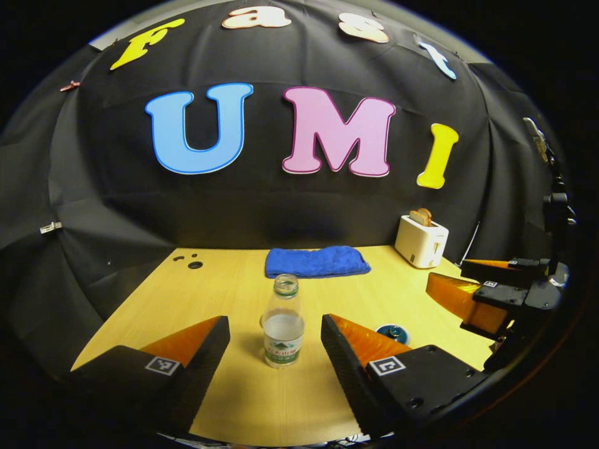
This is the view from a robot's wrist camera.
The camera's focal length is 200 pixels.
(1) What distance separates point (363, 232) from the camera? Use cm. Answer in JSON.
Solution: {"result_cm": 75.1}
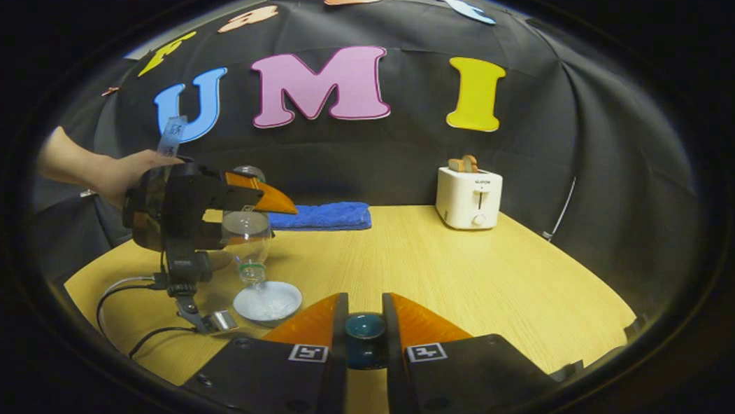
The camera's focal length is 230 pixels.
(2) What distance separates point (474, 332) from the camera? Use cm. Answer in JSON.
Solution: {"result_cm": 20.1}
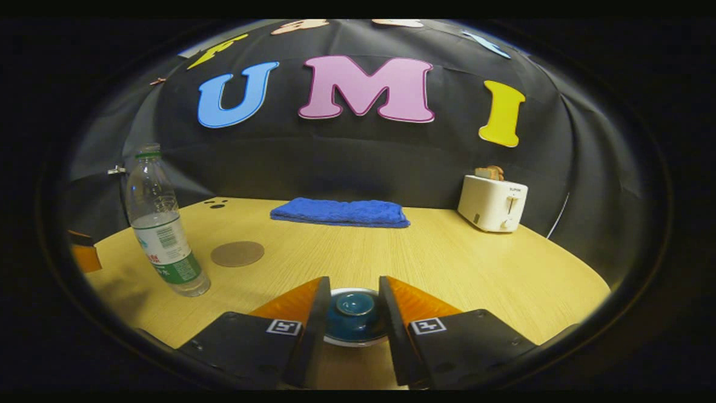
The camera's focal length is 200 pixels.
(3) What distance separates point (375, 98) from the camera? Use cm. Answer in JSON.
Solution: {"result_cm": 50.3}
